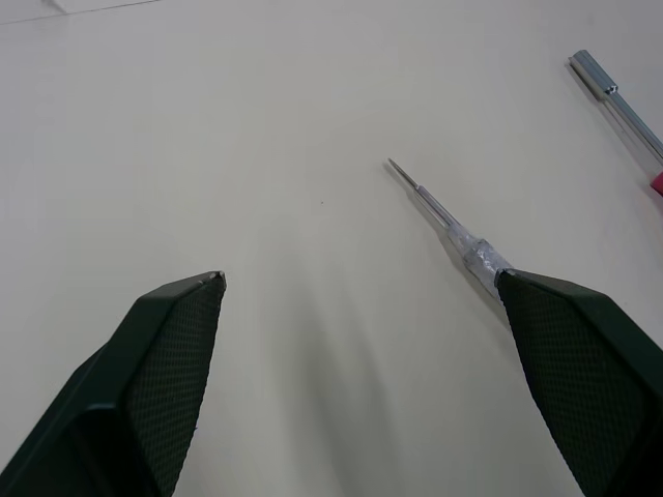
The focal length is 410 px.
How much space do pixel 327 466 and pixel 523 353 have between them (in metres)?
0.085

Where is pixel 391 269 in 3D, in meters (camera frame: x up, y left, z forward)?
(-0.007, -0.026, 0.171)

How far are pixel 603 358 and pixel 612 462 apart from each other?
1.6 cm

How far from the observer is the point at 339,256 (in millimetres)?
172

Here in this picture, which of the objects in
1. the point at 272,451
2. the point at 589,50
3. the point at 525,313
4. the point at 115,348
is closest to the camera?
the point at 115,348

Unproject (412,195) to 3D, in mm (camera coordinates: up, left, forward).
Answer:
(26, -39, 186)

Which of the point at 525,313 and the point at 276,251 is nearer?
the point at 525,313

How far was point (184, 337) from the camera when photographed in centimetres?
7.6

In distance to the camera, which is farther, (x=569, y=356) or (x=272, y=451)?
(x=272, y=451)

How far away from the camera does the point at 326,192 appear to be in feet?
0.606

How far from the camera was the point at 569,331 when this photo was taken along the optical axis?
0.235 ft

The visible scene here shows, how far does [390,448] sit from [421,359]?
0.111 ft

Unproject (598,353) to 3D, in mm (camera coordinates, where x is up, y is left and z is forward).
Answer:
(-16, -44, 64)

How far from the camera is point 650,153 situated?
207 millimetres

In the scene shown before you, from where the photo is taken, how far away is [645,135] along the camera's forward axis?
0.208 metres

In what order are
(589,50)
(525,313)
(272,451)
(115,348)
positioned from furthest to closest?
(589,50)
(272,451)
(525,313)
(115,348)

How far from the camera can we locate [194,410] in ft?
0.263

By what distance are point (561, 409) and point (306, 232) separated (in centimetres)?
12.1

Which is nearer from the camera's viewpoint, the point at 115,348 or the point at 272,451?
the point at 115,348

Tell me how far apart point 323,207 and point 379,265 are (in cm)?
3.6

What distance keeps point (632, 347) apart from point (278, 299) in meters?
0.122

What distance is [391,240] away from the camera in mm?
176

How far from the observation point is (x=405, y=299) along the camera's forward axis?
16.5 cm
